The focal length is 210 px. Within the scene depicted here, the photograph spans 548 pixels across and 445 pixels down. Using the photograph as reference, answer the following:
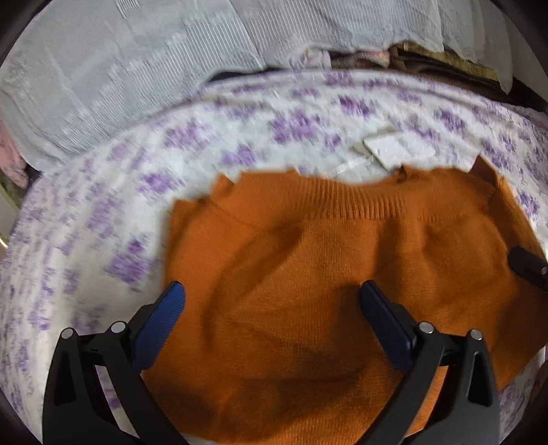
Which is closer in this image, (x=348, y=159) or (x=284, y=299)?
(x=284, y=299)

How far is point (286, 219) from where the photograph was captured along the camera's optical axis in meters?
0.147

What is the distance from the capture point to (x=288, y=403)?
0.256 feet

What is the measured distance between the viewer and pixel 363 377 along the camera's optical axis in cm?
7.8

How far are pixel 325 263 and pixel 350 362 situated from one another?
59mm

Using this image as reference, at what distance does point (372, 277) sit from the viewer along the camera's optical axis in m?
0.111

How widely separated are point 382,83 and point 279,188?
267 mm

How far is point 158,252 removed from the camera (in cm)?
16.6

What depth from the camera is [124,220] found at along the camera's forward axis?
18.3 centimetres

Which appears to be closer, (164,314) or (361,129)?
(164,314)

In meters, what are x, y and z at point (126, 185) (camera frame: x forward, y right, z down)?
(0.220, -0.185, -0.050)

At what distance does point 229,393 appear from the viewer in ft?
0.281

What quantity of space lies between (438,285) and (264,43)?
504 millimetres

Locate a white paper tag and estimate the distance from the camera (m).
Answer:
(397, 151), 0.189 m

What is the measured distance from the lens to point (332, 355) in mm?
90

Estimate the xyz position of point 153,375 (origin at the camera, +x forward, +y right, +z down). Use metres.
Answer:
(0.087, -0.071, 0.091)

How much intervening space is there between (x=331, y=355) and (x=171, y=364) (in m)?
0.091

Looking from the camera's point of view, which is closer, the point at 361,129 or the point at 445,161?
the point at 445,161
